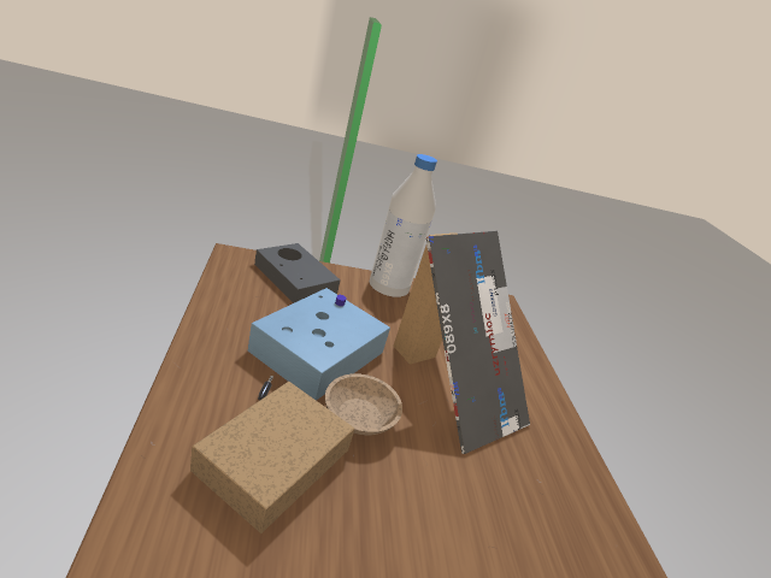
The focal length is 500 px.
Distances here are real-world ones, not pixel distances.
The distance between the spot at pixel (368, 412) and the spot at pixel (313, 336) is 4.3 in.
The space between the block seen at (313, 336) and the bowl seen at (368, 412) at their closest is 0.3 in.
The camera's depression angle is 30°.
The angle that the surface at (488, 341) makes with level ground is 50°.
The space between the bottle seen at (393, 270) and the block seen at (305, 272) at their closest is 2.7 in.
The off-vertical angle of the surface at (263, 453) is 90°.
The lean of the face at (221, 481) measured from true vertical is 1°.
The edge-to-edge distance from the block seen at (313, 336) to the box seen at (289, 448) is 1.1 in.
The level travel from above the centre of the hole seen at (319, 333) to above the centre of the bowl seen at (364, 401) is 4.1 in.
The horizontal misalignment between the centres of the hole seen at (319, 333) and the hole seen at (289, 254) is 8.4 in.
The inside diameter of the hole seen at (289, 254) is 1.5 in.
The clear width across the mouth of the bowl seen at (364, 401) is 3.0 in.
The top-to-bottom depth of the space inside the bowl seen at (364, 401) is 0.8 in.
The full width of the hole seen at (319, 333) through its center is 0.7 in.
